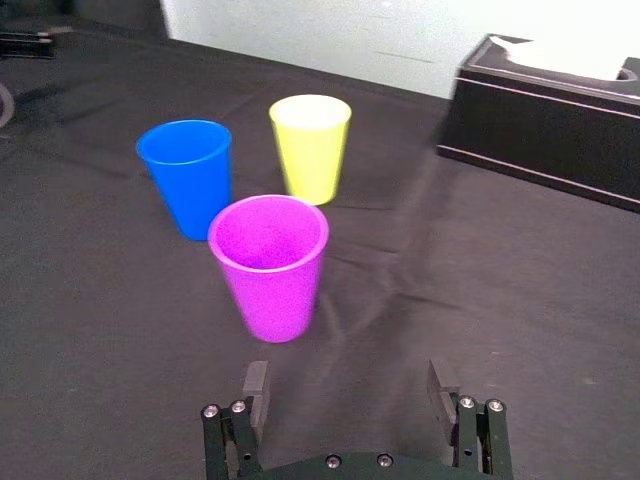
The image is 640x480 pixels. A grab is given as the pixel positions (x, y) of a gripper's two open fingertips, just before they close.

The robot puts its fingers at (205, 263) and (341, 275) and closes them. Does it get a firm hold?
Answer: Yes

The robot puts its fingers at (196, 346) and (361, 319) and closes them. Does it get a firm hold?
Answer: No

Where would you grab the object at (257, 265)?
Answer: [[200, 274], [344, 258]]

